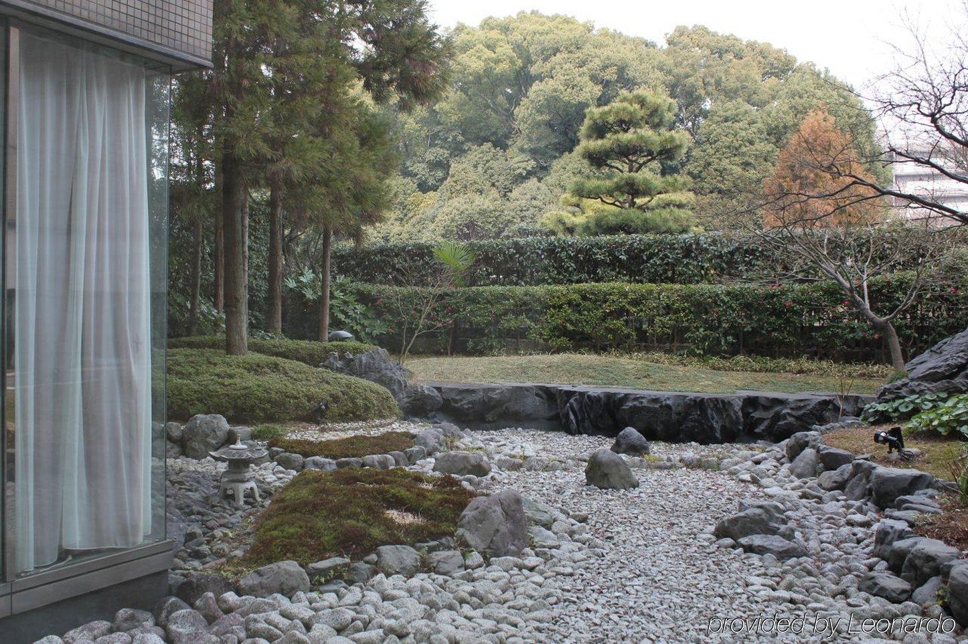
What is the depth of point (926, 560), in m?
2.988
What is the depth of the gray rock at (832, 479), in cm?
474.6
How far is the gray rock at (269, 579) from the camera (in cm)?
287.1
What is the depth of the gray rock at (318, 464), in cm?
491.4
